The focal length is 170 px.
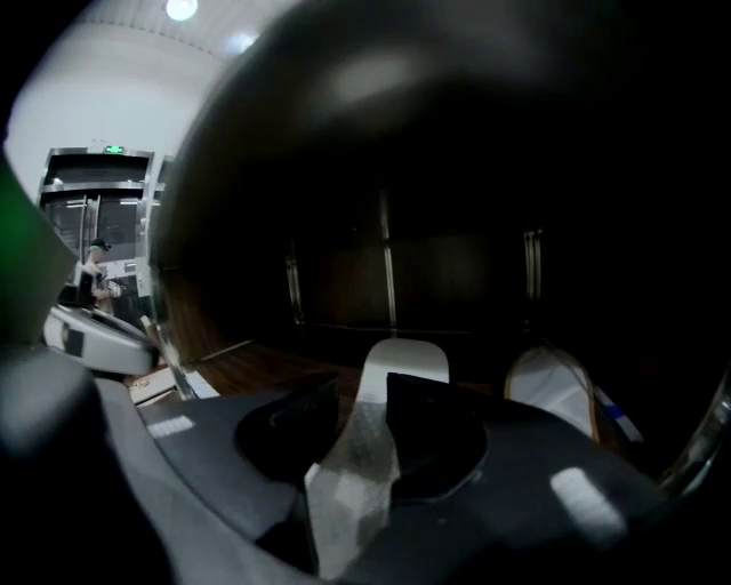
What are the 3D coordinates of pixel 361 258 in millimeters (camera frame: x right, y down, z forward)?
(0, -81, 486)

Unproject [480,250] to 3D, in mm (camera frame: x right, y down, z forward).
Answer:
(280, -86, 357)

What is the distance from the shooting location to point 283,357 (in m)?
0.341

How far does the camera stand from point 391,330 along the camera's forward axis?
473mm

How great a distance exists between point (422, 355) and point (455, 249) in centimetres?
27.2

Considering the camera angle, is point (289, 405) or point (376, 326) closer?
point (289, 405)

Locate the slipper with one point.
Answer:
[363,457]

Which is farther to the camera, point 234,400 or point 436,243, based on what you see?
point 436,243

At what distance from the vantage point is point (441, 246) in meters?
0.393

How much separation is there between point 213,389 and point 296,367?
151mm

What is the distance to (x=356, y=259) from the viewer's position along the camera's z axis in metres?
0.492

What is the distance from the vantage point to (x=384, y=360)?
243 millimetres

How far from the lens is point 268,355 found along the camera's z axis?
1.145ft

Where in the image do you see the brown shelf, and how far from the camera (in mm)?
(247,369), 283 mm

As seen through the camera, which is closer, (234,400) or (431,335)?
(234,400)

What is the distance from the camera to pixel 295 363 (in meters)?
0.311

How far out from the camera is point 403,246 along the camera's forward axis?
0.430 metres

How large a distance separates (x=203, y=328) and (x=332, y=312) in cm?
37.2

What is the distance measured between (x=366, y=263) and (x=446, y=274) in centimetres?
21.5
